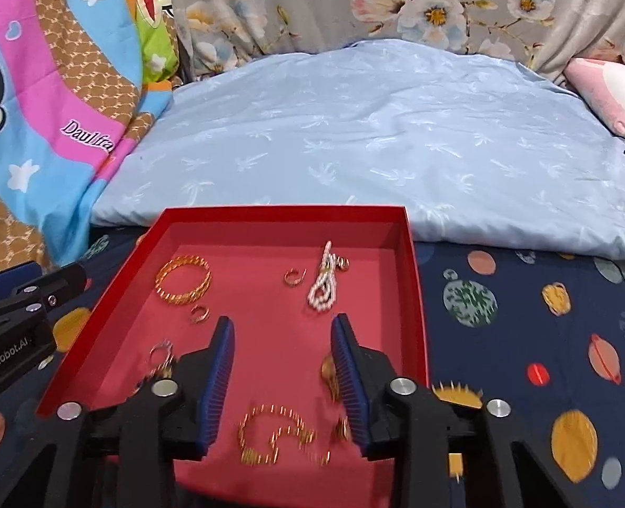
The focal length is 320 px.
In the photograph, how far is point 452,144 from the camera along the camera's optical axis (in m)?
0.415

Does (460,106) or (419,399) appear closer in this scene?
(419,399)

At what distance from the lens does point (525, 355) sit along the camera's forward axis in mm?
210

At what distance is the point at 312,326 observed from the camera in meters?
0.255

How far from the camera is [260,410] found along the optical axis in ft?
0.663

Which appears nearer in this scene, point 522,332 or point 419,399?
point 419,399

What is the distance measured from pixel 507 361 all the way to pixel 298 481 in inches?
6.84

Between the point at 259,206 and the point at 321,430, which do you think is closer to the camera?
the point at 321,430

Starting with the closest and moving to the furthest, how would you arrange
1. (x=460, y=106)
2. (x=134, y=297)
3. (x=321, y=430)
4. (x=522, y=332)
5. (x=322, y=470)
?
(x=322, y=470)
(x=321, y=430)
(x=522, y=332)
(x=134, y=297)
(x=460, y=106)

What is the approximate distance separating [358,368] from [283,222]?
0.230m

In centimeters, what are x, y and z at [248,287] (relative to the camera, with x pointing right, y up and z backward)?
(-5.7, -3.0, -28.9)

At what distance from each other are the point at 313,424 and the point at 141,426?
159mm

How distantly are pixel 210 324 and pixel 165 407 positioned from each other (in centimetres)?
20.1

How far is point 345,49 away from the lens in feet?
2.844

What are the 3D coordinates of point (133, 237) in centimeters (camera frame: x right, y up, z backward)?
(-22.2, 2.0, -36.3)

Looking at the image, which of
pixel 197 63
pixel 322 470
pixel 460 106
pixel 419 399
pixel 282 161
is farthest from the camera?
pixel 197 63

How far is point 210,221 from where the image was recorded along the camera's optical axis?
0.315 meters

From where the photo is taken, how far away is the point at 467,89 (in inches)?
25.36

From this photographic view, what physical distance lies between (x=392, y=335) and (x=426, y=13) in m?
0.955

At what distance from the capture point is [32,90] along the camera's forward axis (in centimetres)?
35.1

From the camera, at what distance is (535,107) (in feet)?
1.942

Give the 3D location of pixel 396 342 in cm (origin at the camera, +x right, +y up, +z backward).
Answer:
(6.4, -6.6, -23.5)

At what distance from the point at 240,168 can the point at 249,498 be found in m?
0.353
